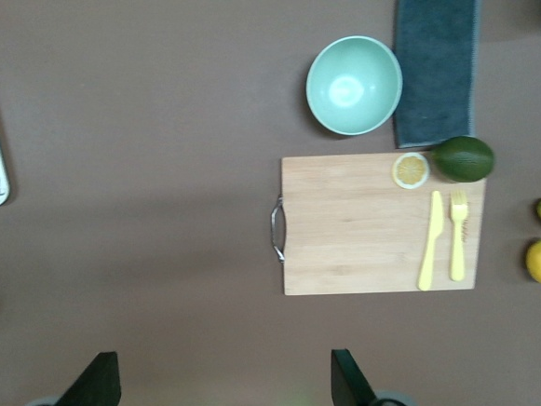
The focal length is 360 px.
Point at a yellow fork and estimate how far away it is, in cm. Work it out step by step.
Pixel: (459, 209)
Endpoints: (458, 280), (459, 190)
Span in the image = √((459 - 458)² + (280 - 190)²) = 90 px
Real span ≈ 15.6 cm
Distance from the camera = focal length × real span / span in the image = 360 × 15.6 / 90 = 62.4 cm
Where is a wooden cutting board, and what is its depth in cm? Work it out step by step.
Pixel: (356, 228)
Endpoints: (286, 225), (480, 219)
Span in the image = √((480 - 286)² + (225 - 219)²) = 194 px
Real span ≈ 32.4 cm
Distance from the camera = focal length × real span / span in the image = 360 × 32.4 / 194 = 60.1 cm
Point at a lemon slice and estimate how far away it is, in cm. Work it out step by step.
Pixel: (410, 168)
Endpoints: (392, 170), (429, 170)
Span in the image = 429 - 392 = 37 px
Real span ≈ 6.0 cm
Distance from the camera = focal length × real span / span in the image = 360 × 6.0 / 37 = 58.4 cm
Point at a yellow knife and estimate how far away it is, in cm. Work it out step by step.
Pixel: (437, 209)
Endpoints: (425, 289), (440, 194)
Span in the image = √((440 - 425)² + (289 - 194)²) = 96 px
Real span ≈ 16.6 cm
Distance from the camera = focal length × real span / span in the image = 360 × 16.6 / 96 = 62.3 cm
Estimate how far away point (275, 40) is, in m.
0.541
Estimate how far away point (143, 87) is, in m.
0.558
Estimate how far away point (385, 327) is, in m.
0.646
